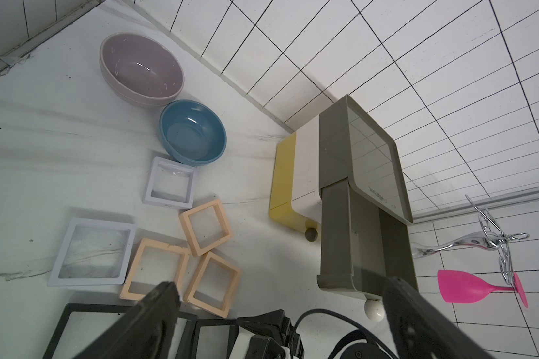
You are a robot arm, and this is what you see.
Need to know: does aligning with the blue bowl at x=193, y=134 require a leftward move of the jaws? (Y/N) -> Y
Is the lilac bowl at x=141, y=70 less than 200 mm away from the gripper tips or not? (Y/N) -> N
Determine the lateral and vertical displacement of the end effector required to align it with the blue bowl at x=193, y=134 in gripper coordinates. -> 15.5 cm left / 5.6 cm down
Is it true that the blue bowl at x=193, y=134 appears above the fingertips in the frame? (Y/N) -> Y
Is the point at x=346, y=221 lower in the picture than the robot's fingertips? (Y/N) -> N
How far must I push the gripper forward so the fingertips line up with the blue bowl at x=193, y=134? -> 34.2 cm
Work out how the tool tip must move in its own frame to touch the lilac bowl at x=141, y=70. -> 23.8 cm left / 5.1 cm up / 36.1 cm forward
